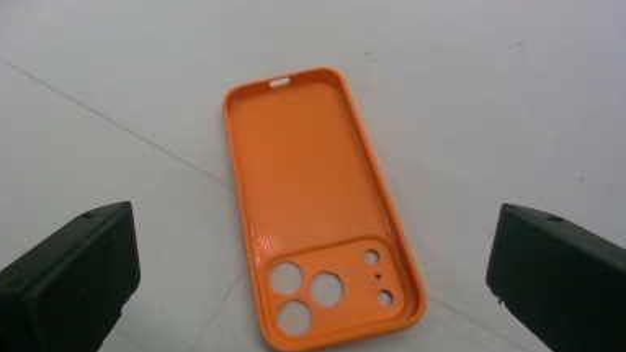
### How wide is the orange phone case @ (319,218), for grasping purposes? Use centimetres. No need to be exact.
8 cm

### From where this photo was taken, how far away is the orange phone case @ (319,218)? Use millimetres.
190 mm

